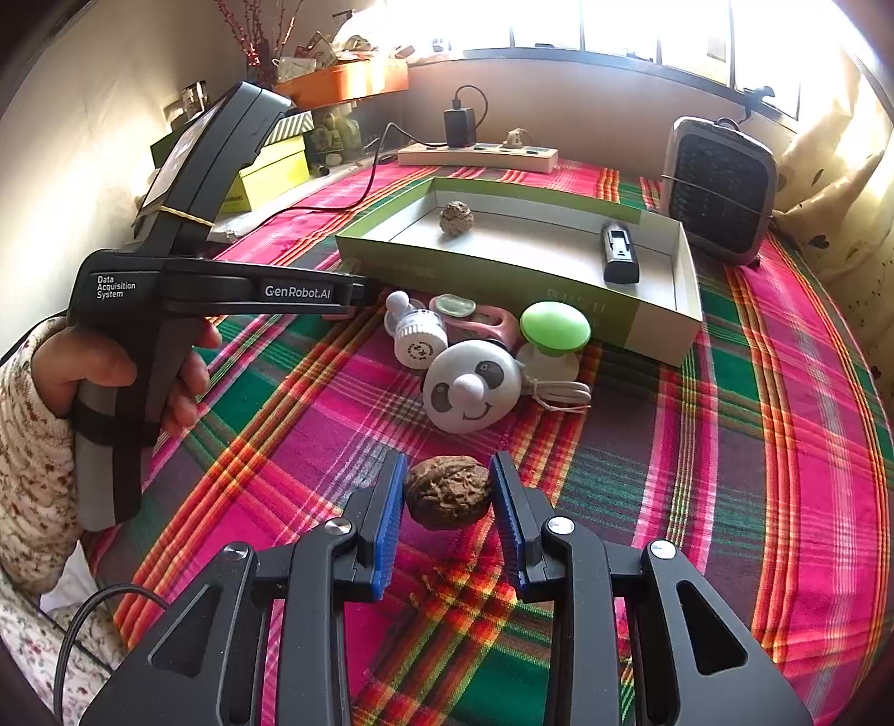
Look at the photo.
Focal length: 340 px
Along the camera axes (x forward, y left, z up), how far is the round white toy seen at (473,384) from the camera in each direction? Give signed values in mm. (140, -12, -4)
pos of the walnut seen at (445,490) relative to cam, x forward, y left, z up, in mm (102, 0, -36)
